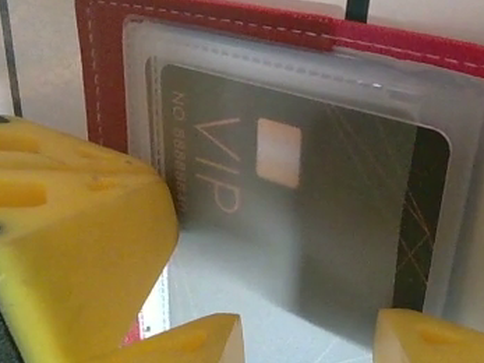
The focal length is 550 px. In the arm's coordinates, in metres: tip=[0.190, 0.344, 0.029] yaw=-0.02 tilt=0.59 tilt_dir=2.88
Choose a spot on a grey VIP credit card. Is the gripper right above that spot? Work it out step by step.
Grey VIP credit card: pixel (328, 201)
Where the gripper would land: (343, 306)
Offset right in the picture ≈ -0.002 m
Offset up in the picture ≈ 0.021 m
Picture right, in the arm's axes = (cos(yaw), sin(yaw)) = (cos(-0.02), sin(-0.02)) = (1.000, -0.020)
Picture up, in the arm's axes = (-sin(yaw), cos(yaw)) = (0.020, 1.000)
Move = offset right × picture right + offset up × picture up = -0.002 × (1.000, -0.020) + 0.021 × (0.020, 1.000) = (-0.002, 0.021) m
Goal = tip + move = (0.190, 0.344) + (-0.002, 0.021) = (0.188, 0.365) m
Distance to move = √((-0.002)² + 0.021²) = 0.021 m
Lined up (within 0.02 m)? 0.021 ≥ 0.02, so no
